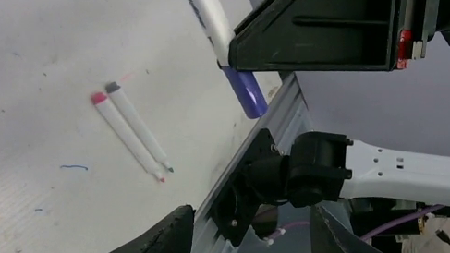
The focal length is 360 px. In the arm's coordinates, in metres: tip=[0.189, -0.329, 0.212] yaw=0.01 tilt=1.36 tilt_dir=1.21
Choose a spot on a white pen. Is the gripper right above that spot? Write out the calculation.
White pen: at (114, 89)
Spot straight below the gripper: (1, 232)
Offset right in the picture ≈ 0.062 m
Offset up in the picture ≈ 0.136 m
Picture right, in the arm's axes = (cos(yaw), sin(yaw)) = (cos(0.01), sin(0.01)) = (1.000, 0.010)
Picture up, in the arm's axes = (-sin(yaw), cos(yaw)) = (-0.010, 1.000)
Move = offset right × picture right + offset up × picture up = 0.062 × (1.000, 0.010) + 0.136 × (-0.010, 1.000) = (0.061, 0.137) m
Target = tip + move = (0.189, -0.329) + (0.061, 0.137) = (0.250, -0.192) m
Length of the move = √(0.061² + 0.137²) = 0.150 m
Lined up (within 0.02 m)? 0.150 ≥ 0.02, so no
